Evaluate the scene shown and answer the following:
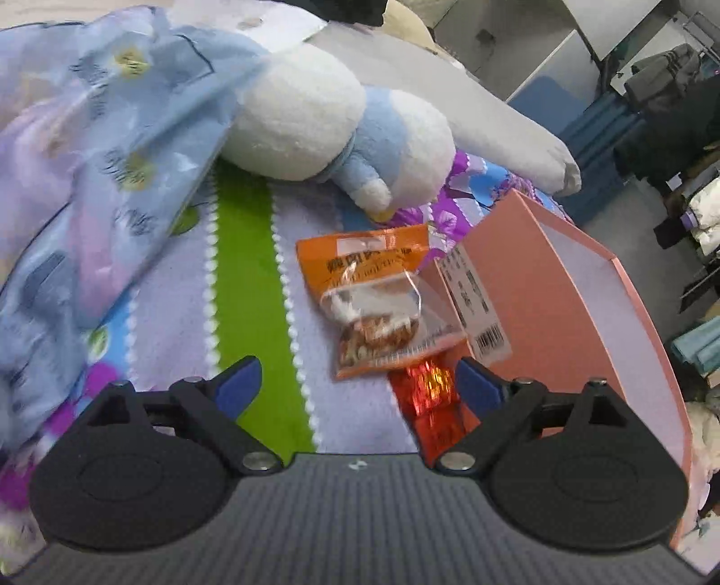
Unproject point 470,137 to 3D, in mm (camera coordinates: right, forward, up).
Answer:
(170, 462, 220)

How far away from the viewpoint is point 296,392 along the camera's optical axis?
0.564 ft

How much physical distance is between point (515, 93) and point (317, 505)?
2.04m

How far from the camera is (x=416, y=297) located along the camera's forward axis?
0.20 metres

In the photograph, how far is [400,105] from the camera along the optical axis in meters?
0.23

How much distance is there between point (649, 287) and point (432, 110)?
7.697 ft

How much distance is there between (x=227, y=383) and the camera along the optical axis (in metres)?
0.10

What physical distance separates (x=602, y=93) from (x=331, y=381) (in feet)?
8.58

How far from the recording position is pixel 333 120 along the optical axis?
19.8 cm

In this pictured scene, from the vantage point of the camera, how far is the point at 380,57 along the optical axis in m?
0.49

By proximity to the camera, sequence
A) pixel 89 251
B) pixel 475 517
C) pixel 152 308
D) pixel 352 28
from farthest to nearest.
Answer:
1. pixel 352 28
2. pixel 152 308
3. pixel 89 251
4. pixel 475 517

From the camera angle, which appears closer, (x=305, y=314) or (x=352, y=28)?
(x=305, y=314)

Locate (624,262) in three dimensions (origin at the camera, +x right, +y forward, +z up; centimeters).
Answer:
(182.7, 179.4, 13.9)

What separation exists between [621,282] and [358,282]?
1.357 feet

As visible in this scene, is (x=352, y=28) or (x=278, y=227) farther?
(x=352, y=28)

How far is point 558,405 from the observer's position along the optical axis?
0.272 ft

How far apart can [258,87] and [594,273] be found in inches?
18.38

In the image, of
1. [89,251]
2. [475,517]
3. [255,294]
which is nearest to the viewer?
[475,517]

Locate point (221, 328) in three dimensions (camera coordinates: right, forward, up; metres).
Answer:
(-0.073, 0.166, -0.024)

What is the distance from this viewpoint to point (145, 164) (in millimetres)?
140

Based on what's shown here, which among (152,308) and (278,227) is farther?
(278,227)

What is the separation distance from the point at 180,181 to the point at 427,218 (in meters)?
0.25

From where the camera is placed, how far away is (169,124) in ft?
0.47
